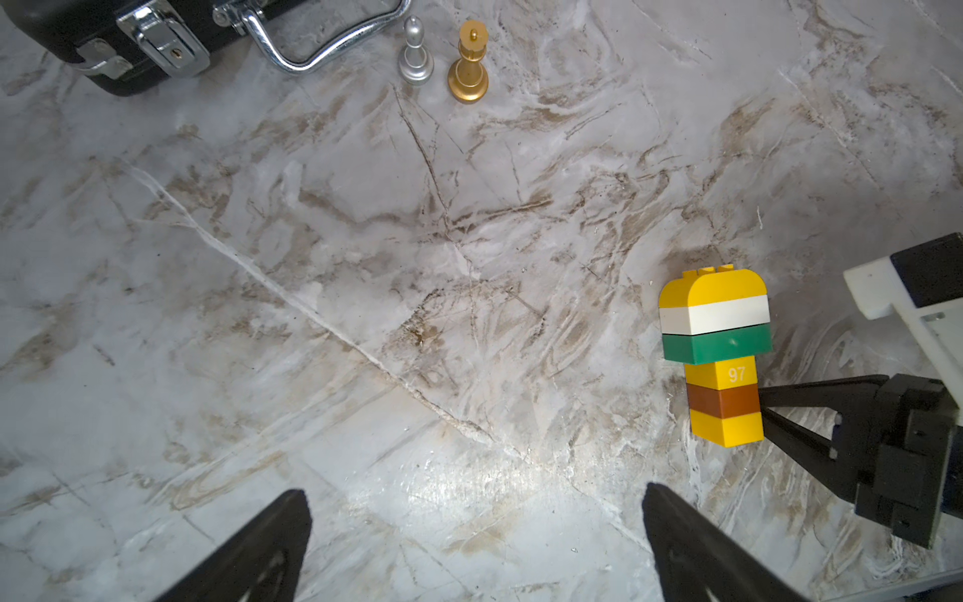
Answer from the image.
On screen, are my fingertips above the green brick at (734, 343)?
No.
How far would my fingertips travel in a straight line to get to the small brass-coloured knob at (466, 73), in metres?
I'd put it at 0.244 m.
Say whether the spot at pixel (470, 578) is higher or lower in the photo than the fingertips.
In the photo, the spot at pixel (470, 578) appears lower than the fingertips.
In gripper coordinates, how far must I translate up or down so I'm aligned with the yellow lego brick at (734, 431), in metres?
The up/down offset of the yellow lego brick at (734, 431) from the tool axis, in the gripper frame, is 0.091 m down.
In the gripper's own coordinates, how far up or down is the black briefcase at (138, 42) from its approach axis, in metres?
The TCP, moving up or down in the gripper's frame to center on the black briefcase at (138, 42), needs to go 0.129 m up.
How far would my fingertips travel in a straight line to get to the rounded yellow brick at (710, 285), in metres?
I'd put it at 0.229 m.
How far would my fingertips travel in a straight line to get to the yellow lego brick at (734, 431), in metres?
I'd put it at 0.236 m.
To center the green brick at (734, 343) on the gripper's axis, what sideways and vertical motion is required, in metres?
To center the green brick at (734, 343) on the tool axis, the gripper moves 0.184 m to the right and 0.039 m down.
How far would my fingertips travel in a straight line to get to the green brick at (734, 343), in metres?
I'd put it at 0.236 m.
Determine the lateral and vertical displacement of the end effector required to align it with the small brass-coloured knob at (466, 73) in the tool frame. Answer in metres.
Go 0.006 m to the left and 0.120 m up.
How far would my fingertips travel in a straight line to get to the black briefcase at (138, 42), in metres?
I'd put it at 0.283 m.
